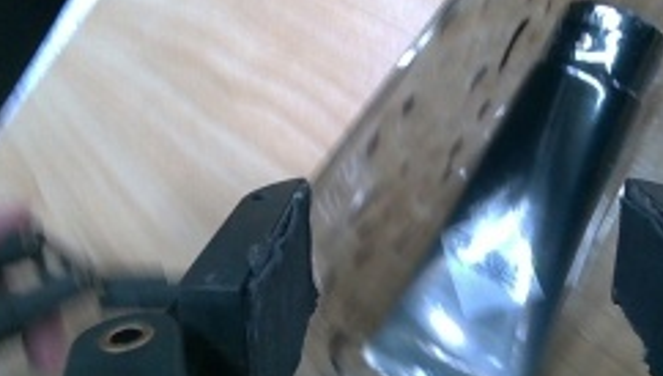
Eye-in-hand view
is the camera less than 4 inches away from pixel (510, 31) no
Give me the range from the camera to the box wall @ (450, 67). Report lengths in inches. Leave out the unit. 7.1
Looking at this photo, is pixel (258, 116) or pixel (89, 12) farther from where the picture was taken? pixel (89, 12)
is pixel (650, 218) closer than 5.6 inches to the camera yes
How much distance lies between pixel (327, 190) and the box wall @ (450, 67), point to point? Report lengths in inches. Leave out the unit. 2.1
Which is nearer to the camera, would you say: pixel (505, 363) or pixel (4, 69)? pixel (505, 363)
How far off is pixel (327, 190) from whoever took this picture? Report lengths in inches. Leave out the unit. 6.8
